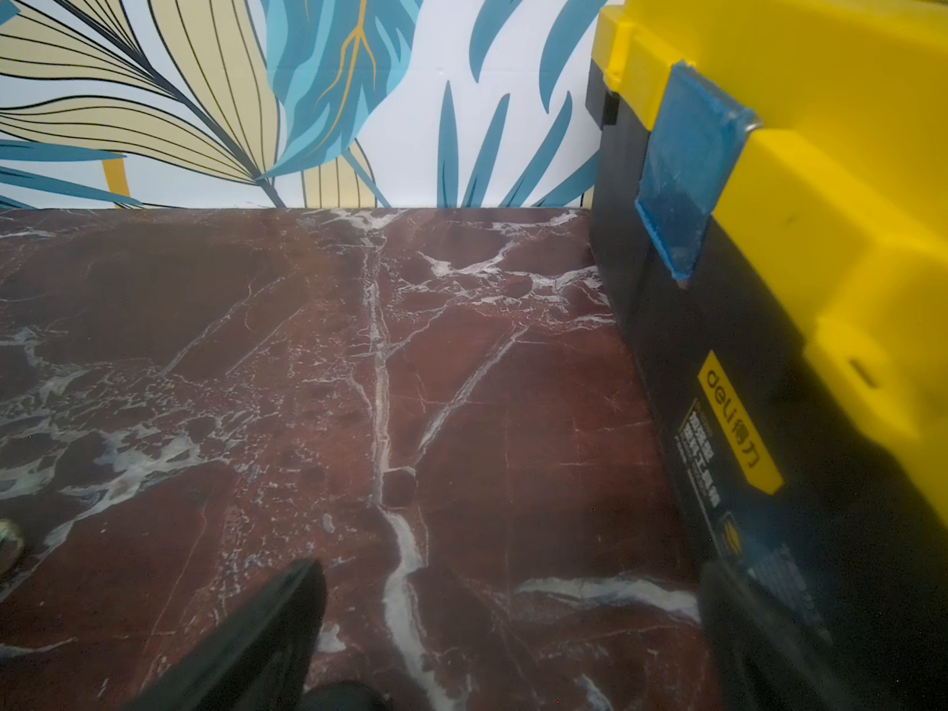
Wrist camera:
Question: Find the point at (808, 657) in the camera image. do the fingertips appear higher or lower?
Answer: Higher

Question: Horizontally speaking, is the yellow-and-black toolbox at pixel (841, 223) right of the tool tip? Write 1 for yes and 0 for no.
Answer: 1

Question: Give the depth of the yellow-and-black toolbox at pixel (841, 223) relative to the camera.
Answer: 8.6cm

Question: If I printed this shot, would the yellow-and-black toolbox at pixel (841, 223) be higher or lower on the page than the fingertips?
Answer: Higher

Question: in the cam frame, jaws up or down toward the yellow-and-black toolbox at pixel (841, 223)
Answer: Up

